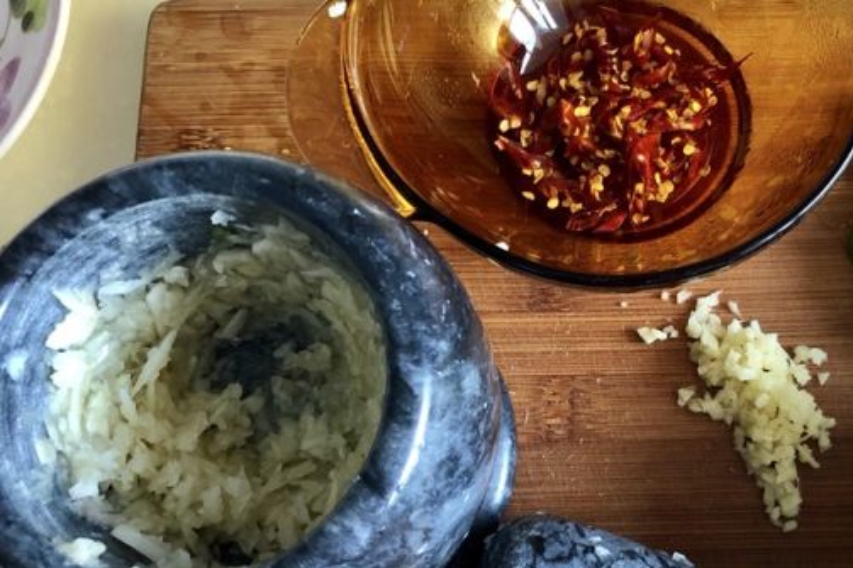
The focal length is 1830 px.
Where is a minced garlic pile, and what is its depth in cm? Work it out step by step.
Pixel: (758, 400)
Endpoints: (704, 297), (797, 526)
Span in the image = sqrt((797 - 704)^2 + (526 - 297)^2) = 247 px
Real span: about 7.8 cm
Distance = focal length * real span / span in the image = 1830 * 7.8 / 247 = 57.8 cm
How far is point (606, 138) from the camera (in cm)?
59.8
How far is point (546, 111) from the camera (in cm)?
60.5
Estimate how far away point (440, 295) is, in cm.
48.5
